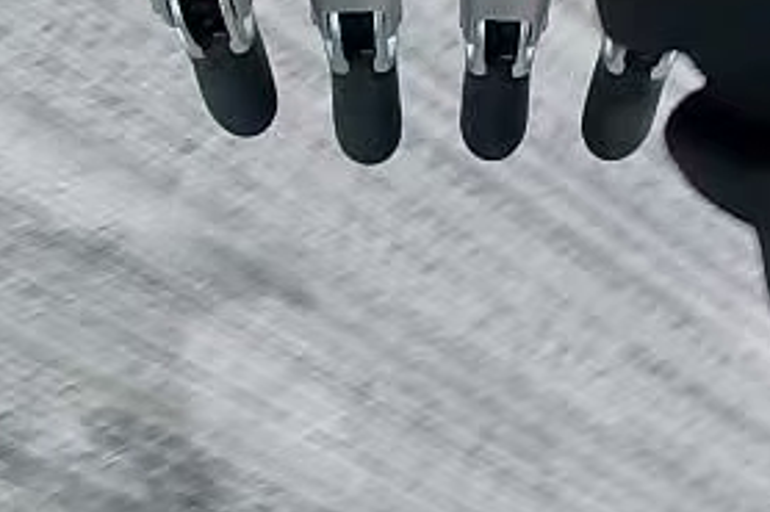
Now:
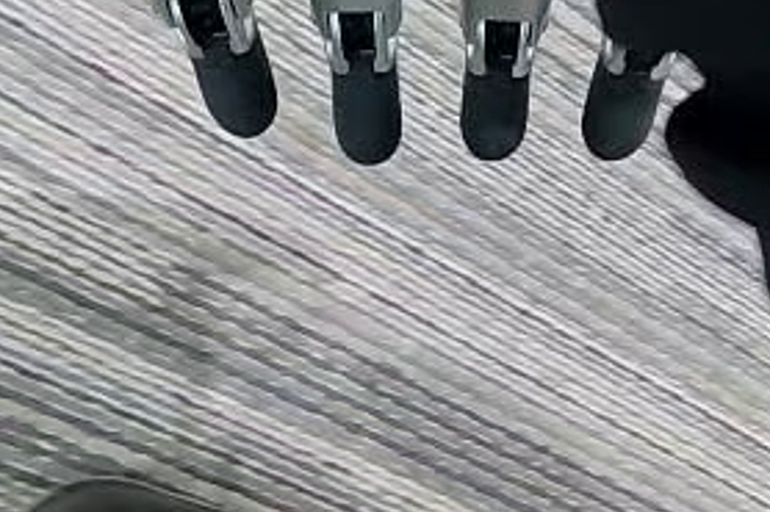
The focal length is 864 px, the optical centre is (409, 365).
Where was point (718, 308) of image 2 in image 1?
[679, 439]
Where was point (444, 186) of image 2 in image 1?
[395, 319]
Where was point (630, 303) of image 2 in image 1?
[587, 435]
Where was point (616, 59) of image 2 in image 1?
on the gripper
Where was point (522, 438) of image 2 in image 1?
out of view
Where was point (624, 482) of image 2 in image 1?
out of view
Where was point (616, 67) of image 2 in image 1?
on the gripper
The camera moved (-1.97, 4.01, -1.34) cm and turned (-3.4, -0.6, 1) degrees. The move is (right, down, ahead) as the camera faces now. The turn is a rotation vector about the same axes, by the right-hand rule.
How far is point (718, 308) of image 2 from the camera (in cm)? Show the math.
In image 1: (679, 439)
Lens distortion: small
Without the rotation = (679, 439) rotated by (3.4, 0.6, -1) degrees = (689, 383)
Shift in y = 383 - 308 = 75 px
Pixels from centre = 383 - 365 = 18 px
Depth = (focal length * move down - pixels from centre * move ahead) / shift = (864 * 4.01 - 18 * (-1.34)) / 75 = (3464.64 - (-24.12)) / 75 = 3488.76 / 75 = 46.5 cm
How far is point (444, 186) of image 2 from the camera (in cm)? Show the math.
In image 1: (395, 319)
Lens distortion: small
Without the rotation = (395, 319) rotated by (3.4, 0.6, -1) degrees = (403, 268)
Shift in y = 268 - 186 = 82 px
Pixels from centre = 268 - 365 = -97 px
Depth = (focal length * move down - pixels from centre * move ahead) / shift = (864 * 4.01 - (-97) * (-1.34)) / 82 = (3464.64 - 129.98) / 82 = 3334.66 / 82 = 40.7 cm
